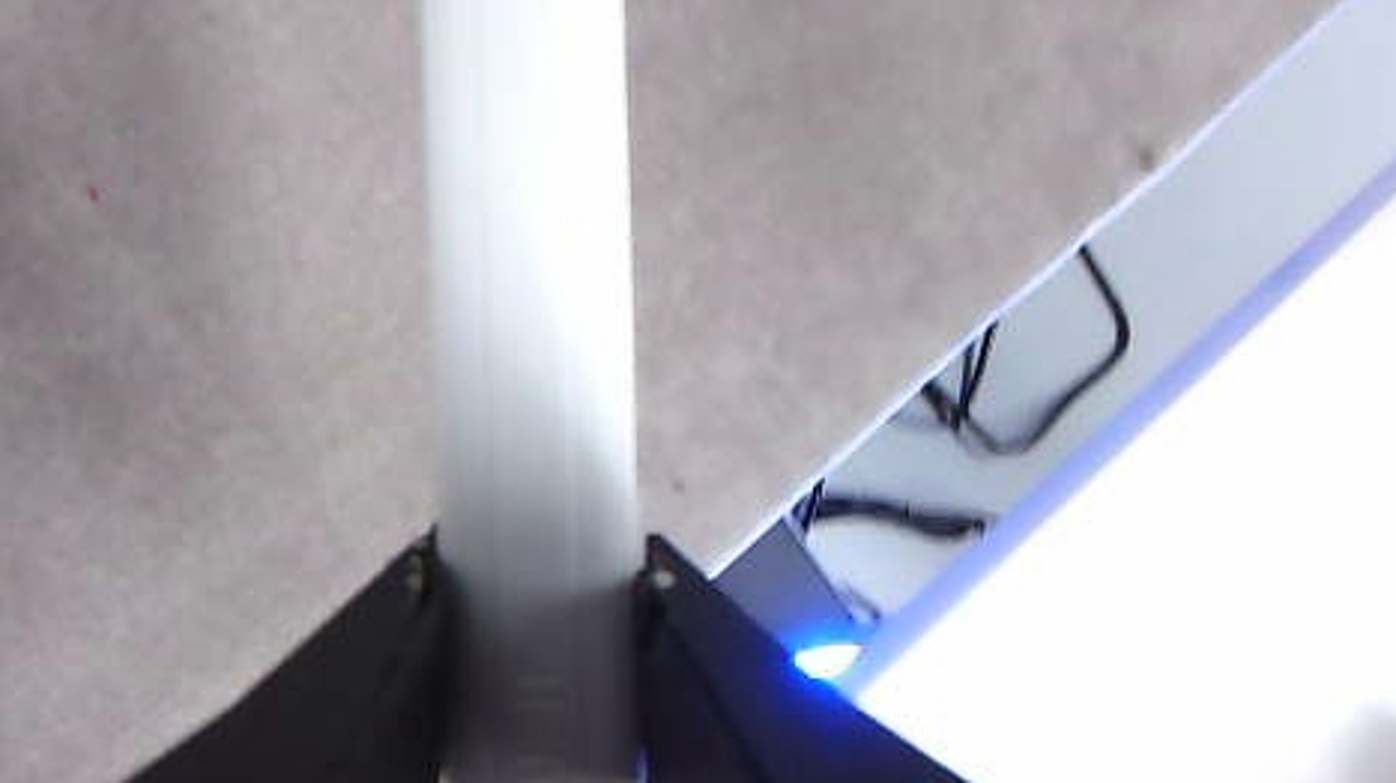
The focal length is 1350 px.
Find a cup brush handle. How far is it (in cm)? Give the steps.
Pixel: (524, 189)
Opposite edges: (433, 310), (633, 303)
Span in the image = √((633 - 433)² + (310 - 303)²) = 200 px
Physical span ≈ 1.7 cm
Depth = focal length · physical span / span in the image = 1350 · 1.7 / 200 = 11.5 cm
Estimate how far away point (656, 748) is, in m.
0.12
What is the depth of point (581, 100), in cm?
11.4
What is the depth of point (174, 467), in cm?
27.5
